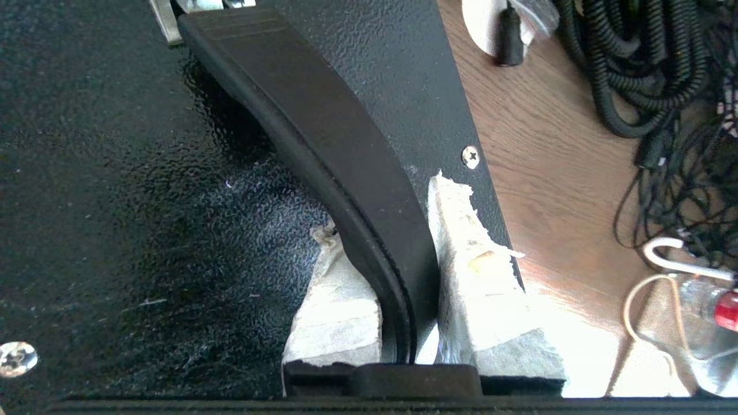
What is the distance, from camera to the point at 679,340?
0.69 metres

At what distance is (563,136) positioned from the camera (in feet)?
1.76

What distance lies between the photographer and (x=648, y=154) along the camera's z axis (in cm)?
59.0

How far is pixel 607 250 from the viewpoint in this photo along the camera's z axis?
59.8 cm

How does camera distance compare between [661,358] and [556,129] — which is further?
[661,358]

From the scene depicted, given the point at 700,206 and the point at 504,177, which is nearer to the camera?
the point at 504,177

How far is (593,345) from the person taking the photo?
0.61 meters

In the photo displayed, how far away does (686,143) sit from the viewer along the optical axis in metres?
0.63

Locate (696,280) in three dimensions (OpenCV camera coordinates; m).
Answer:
(0.605, 0.125, 0.678)

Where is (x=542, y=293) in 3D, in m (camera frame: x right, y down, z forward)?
(0.259, 0.121, 0.555)

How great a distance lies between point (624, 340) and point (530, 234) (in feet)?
1.02

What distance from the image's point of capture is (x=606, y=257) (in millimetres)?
599

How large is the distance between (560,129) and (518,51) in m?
0.14

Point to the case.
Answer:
[144,190]

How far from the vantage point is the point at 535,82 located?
50.7 centimetres

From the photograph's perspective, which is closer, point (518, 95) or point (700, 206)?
point (518, 95)

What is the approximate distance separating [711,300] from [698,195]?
0.20 metres

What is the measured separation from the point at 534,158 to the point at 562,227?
118mm
